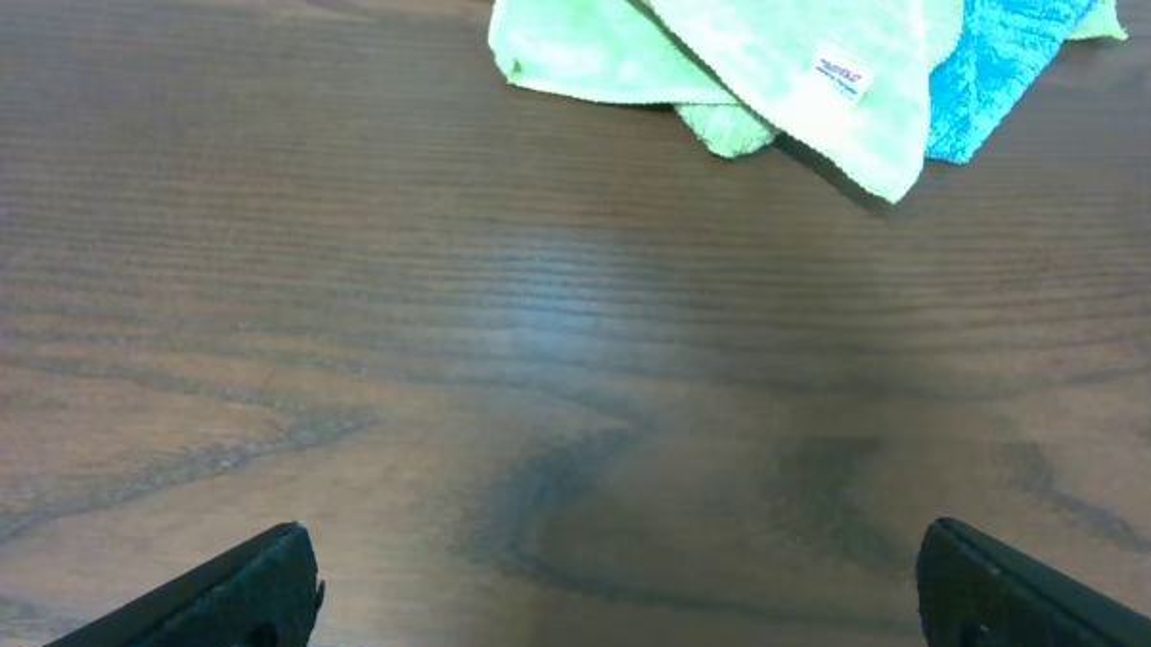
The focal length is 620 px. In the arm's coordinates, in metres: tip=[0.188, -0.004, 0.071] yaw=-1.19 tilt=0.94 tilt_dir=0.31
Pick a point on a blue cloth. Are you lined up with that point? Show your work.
Blue cloth: pixel (1015, 31)
Going straight down, the gripper lands at: (577, 619)
Error right in the image ~ 0.179 m
Error up in the image ~ 0.231 m
Image right, in the arm's axes = (cos(yaw), sin(yaw)) = (cos(-1.19), sin(-1.19)) = (0.372, -0.928)
Image up, in the arm's axes = (-sin(yaw), cos(yaw)) = (0.928, 0.372)
Move = error right * image right + error up * image up = 0.179 * (0.372, -0.928) + 0.231 * (0.928, 0.372) = (0.281, -0.080) m
Goal = tip + move = (0.188, -0.004) + (0.281, -0.080) = (0.469, -0.084) m
Distance to move = sqrt(0.281**2 + (-0.080)**2) = 0.292 m
Lined up (within 0.02 m)? 0.292 >= 0.02, so no
